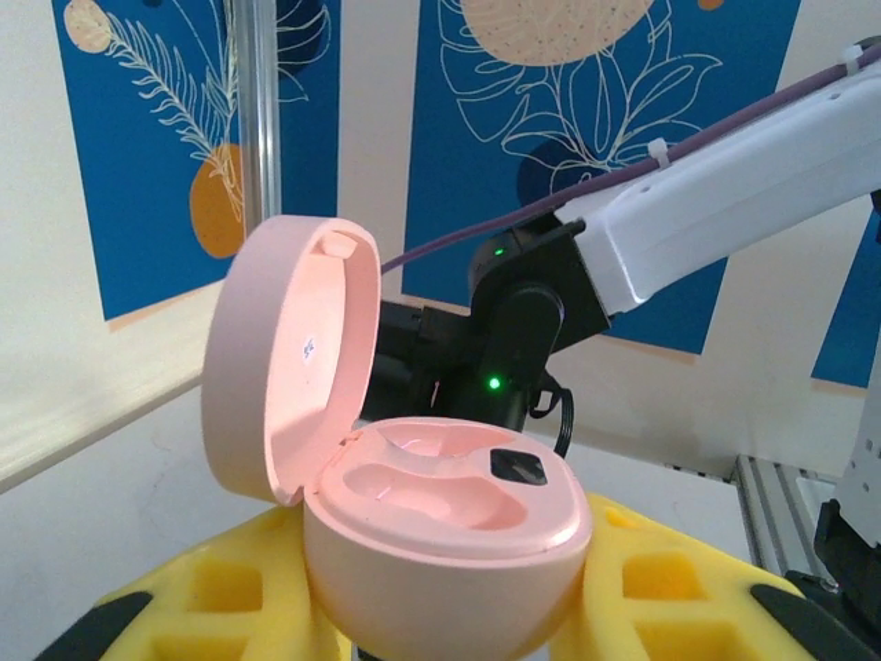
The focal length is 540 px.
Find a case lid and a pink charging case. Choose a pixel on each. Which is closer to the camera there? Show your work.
Case lid: pixel (317, 309), depth ≈ 8.9 cm
Pink charging case: pixel (438, 558), depth ≈ 6.3 cm
Depths: 6.3 < 8.9
Closer: pink charging case
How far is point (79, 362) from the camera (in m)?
0.605
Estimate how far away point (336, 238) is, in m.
0.082
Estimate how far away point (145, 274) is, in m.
0.667
